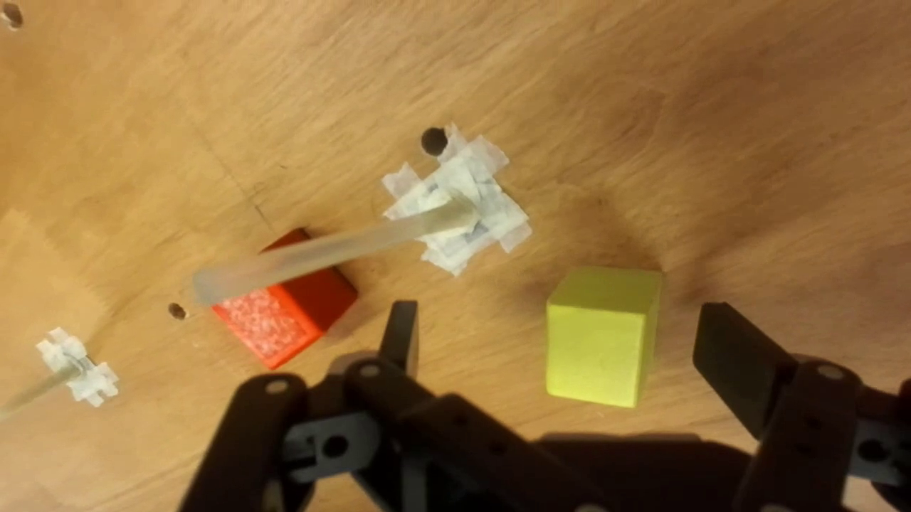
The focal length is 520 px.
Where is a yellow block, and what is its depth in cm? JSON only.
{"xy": [598, 345], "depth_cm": 15.2}
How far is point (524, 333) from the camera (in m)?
0.195
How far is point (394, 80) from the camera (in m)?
0.168
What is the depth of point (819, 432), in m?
0.088
